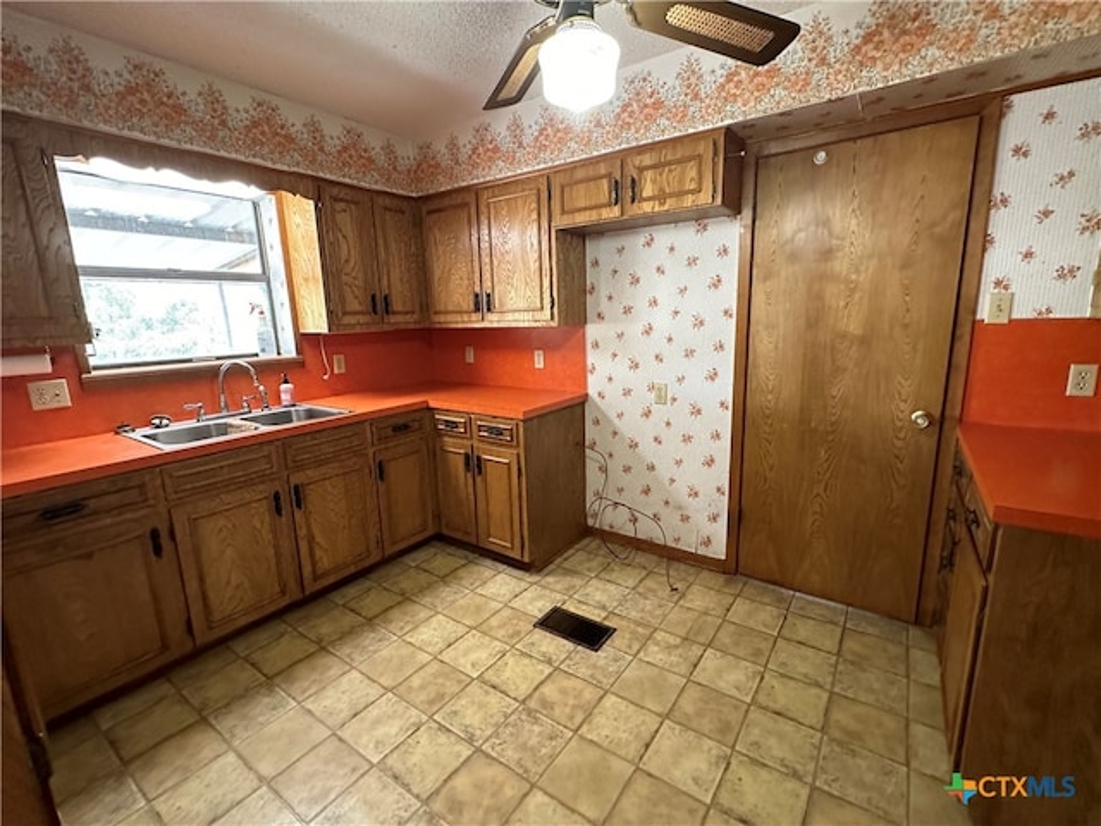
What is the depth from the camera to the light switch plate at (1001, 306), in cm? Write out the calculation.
Edges: (999, 289), (999, 324)
Physical size across the line of sight ~ 13.0 cm
Size in the image = 324 - 289 = 35 px
Focal length ~ 500 px
Depth = focal length * physical size / size in the image = 500 * 13.0 / 35 = 185.7 cm
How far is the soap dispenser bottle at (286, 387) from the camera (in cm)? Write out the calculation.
Edges: (285, 372), (287, 406)
Physical size across the line of sight ~ 19.0 cm
Size in the image = sqrt((287 - 285)**2 + (406 - 372)**2) = 34 px
Depth = focal length * physical size / size in the image = 500 * 19.0 / 34 = 279.4 cm
